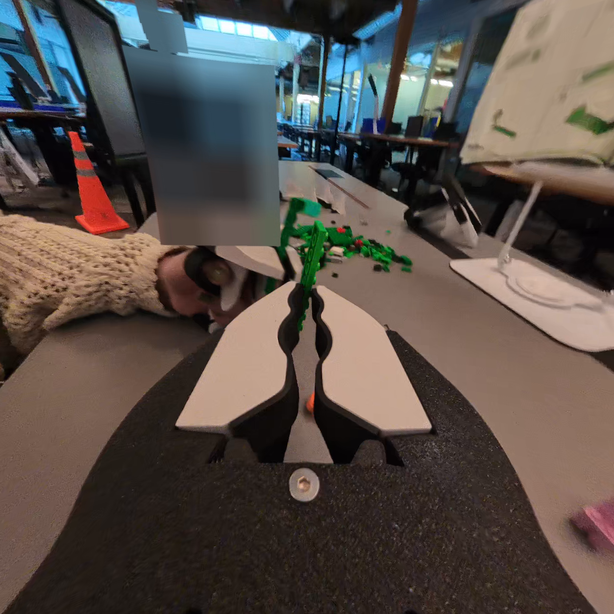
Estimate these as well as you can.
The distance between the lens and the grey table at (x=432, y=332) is 30.0 centimetres.
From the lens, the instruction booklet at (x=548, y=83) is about 30.8 centimetres away.
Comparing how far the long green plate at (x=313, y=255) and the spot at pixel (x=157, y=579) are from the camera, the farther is the long green plate at (x=313, y=255).
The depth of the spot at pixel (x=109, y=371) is 22.1 centimetres.
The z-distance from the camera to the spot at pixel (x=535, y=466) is 18.5 centimetres.
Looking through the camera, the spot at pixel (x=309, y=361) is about 25.0 centimetres away.
